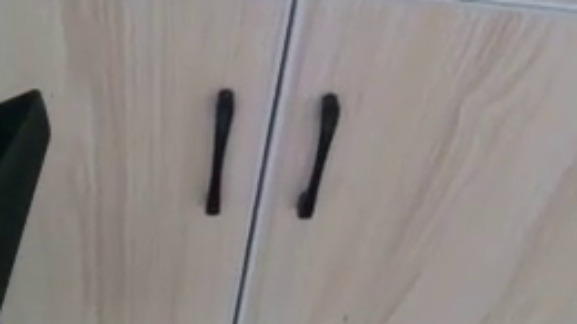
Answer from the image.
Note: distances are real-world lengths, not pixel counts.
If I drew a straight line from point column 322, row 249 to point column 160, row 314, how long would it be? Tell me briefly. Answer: Around 18.4 cm, point to point.
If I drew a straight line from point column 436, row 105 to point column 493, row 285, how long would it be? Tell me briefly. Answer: Around 23.0 cm, point to point.
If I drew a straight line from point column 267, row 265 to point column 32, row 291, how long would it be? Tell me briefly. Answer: Around 22.1 cm, point to point.
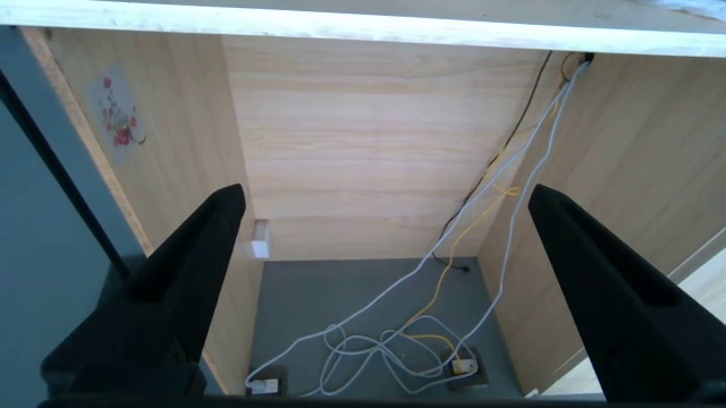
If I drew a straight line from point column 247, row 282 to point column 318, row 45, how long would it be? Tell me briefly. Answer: Around 62.7 cm, point to point.
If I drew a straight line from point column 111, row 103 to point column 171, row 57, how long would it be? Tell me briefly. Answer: Around 17.8 cm, point to point.
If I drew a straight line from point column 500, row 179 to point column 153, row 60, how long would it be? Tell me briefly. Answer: Around 89.9 cm, point to point.
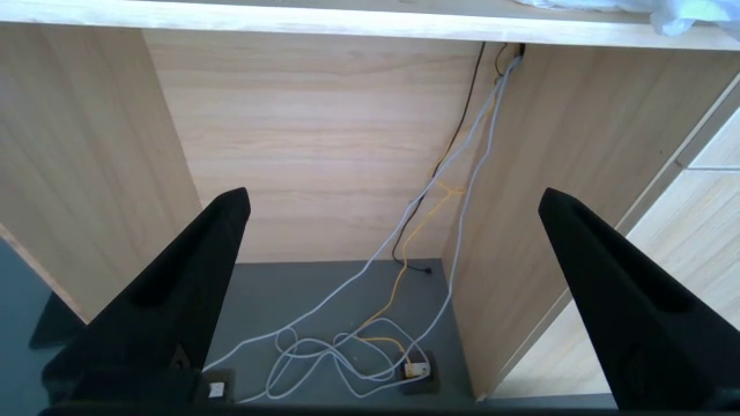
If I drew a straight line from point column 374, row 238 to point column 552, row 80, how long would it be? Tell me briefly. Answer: Around 70.2 cm, point to point.
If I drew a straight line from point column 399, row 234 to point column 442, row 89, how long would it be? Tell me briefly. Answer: Around 49.1 cm, point to point.
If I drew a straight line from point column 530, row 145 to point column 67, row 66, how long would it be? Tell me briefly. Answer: Around 79.1 cm, point to point.
